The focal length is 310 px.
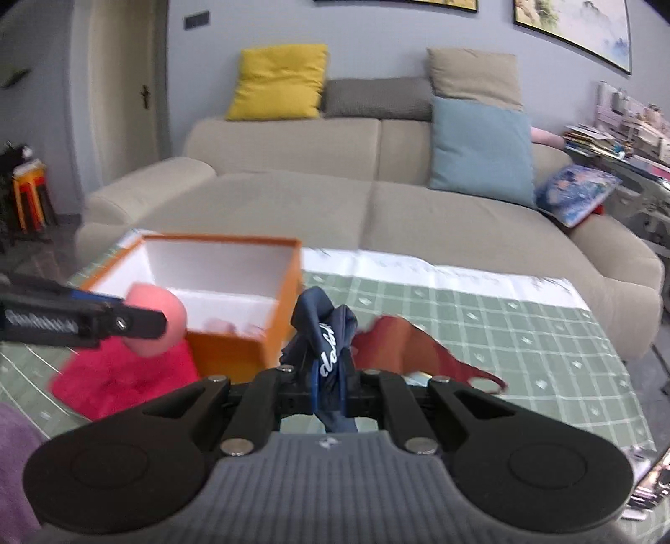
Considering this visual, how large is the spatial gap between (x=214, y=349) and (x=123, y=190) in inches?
37.83

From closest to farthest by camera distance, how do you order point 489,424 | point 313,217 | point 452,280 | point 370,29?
point 489,424, point 452,280, point 313,217, point 370,29

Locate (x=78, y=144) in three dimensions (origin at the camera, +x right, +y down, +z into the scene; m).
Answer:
(-1.913, -1.042, 1.625)

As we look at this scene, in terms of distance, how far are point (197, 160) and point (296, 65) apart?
0.629 m

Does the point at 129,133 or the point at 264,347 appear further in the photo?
the point at 129,133

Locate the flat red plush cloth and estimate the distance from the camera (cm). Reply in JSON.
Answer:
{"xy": [121, 379], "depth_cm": 21.6}

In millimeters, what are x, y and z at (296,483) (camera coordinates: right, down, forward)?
(-6, 38, 51)

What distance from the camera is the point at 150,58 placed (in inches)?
80.25

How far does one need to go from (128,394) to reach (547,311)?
64.0 centimetres

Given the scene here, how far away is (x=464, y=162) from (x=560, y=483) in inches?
45.54

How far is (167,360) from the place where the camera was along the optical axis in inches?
9.50

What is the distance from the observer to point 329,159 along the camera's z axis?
1.213 metres

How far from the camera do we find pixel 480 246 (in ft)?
2.292

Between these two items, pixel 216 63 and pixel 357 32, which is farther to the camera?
pixel 216 63

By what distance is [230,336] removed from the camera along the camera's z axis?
272mm

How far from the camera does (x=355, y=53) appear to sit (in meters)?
1.145

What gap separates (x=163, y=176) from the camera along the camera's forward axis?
1065 millimetres

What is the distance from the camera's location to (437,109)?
1057mm
